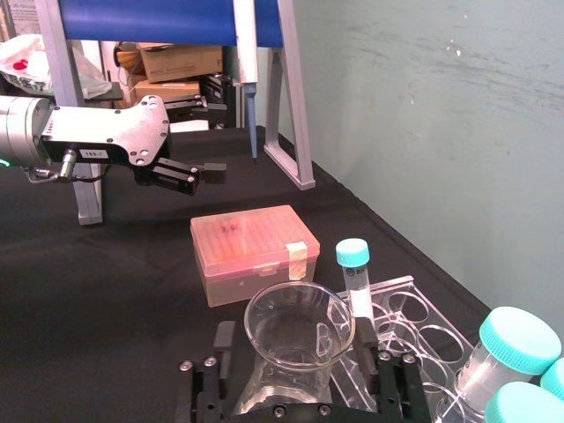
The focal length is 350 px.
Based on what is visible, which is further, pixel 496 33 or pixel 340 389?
pixel 496 33

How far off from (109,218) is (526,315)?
1.441 feet

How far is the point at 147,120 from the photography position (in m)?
0.295

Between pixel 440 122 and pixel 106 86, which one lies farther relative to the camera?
pixel 106 86

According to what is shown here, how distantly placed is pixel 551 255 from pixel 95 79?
1.232m

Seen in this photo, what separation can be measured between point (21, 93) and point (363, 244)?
46.58 inches

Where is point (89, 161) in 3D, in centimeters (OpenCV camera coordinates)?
(-16.2, -4.3, 29.2)

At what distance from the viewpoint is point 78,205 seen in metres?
0.421

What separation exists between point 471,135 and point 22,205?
729 mm

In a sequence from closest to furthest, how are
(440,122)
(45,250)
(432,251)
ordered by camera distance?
(45,250) < (440,122) < (432,251)

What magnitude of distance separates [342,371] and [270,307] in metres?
0.168

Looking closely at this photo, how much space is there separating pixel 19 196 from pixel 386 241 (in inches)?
19.67

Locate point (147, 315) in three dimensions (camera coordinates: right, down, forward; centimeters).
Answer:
(-12.3, 9.5, 32.1)

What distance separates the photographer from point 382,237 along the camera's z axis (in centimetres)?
45.6

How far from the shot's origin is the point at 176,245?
409 mm

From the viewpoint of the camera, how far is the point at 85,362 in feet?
0.909

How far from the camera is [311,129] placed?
115.4 cm

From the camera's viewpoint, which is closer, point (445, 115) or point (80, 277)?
point (80, 277)

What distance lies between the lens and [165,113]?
0.995 ft

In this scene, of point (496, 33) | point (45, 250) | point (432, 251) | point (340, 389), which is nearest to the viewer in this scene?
point (340, 389)

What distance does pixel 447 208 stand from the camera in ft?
2.351

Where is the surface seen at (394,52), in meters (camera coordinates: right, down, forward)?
(0.254, -0.357, 0.768)

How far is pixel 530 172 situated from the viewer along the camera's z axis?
21.75 inches
